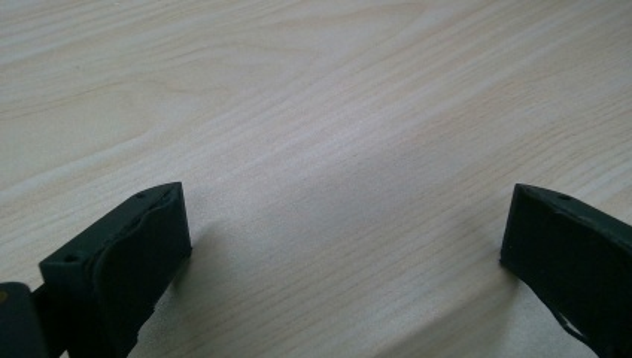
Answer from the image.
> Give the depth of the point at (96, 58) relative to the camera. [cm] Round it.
13 cm
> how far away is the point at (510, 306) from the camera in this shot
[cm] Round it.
9 cm
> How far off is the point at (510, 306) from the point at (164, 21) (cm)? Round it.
17 cm
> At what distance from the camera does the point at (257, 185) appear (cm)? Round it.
11 cm
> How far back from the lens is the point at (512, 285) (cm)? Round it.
9 cm
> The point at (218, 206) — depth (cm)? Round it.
10 cm
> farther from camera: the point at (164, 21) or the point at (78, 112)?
The point at (164, 21)
